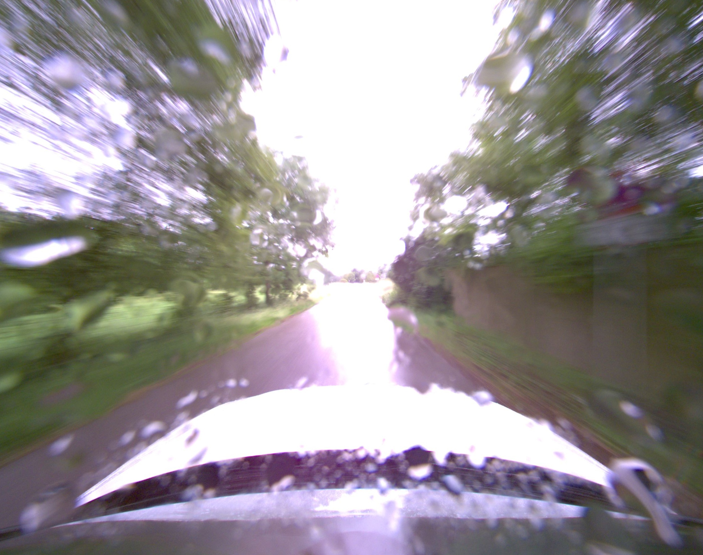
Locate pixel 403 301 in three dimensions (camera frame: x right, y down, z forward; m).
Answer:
(2.87, 1.32, 15.39)

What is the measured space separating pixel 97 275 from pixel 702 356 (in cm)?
1029

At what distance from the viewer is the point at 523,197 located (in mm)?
7066

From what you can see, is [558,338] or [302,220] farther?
[302,220]

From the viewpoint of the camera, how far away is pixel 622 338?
3907 mm

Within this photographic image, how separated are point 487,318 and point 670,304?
190 inches

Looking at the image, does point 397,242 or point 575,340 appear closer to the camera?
point 575,340

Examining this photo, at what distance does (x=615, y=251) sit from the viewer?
204 inches

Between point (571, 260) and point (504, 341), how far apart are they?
7.52ft

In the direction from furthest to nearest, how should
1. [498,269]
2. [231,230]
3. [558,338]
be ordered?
[231,230] → [498,269] → [558,338]

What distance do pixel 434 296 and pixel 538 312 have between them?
5.66 meters

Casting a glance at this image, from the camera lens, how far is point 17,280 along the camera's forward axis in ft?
22.7

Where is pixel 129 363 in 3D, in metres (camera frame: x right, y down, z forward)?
(-3.82, 1.47, 4.78)

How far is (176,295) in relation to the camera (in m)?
7.22

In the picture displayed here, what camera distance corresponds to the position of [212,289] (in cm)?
853

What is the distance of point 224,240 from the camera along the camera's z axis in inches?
322

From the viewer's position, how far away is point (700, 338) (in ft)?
9.23

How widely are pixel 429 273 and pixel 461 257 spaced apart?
3.55m

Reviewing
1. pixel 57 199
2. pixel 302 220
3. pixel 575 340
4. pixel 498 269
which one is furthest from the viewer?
pixel 302 220

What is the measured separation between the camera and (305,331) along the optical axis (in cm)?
892

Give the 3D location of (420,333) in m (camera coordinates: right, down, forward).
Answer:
(2.03, 1.64, 8.22)

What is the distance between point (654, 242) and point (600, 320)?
133cm

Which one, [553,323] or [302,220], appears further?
[302,220]
